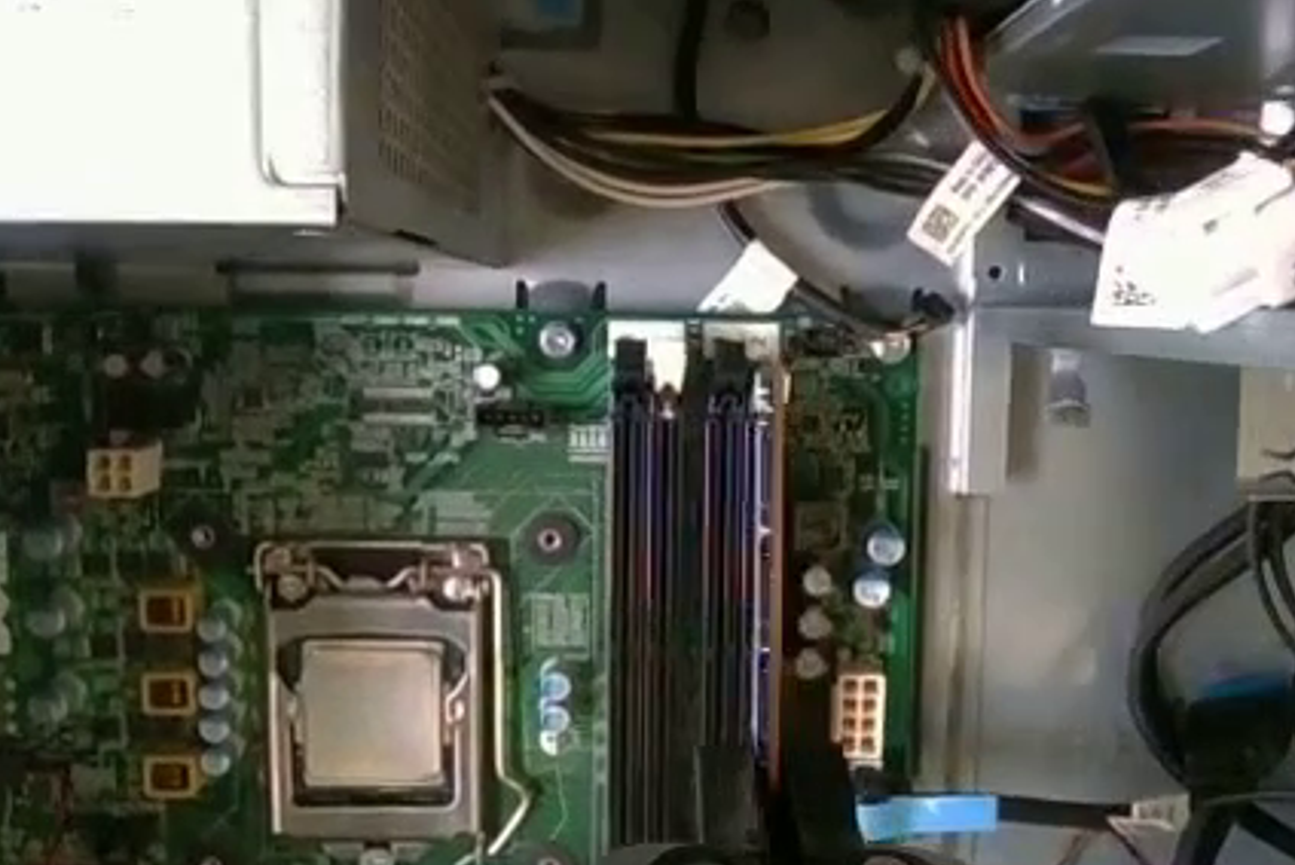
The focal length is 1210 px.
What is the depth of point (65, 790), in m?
0.26
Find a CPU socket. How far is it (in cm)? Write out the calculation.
Position in the image: (383, 695)
Opposite edges: (378, 542), (378, 839)
Size in pixels = 839 - 542 = 297 px
Real size ~ 6.6 cm
Depth = focal length * real size / size in pixels = 1210 * 6.6 / 297 = 26.9 cm
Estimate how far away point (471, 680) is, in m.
0.26
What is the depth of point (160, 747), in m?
0.26
